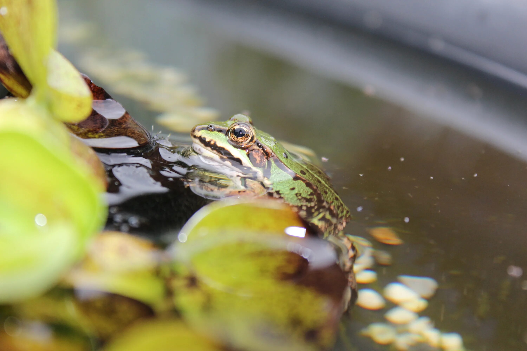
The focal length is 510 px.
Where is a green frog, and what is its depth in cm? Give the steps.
Location: (270, 177)
Edges: (194, 127), (353, 247)
Apparent span = √((353 − 194)² + (247 − 127)²) = 199 px
True span ≈ 5.6 cm
Distance = focal length × true span / apparent span = 510 × 5.6 / 199 = 14.4 cm
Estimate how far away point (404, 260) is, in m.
0.117
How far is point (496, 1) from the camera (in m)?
0.173
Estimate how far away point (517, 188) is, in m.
0.145
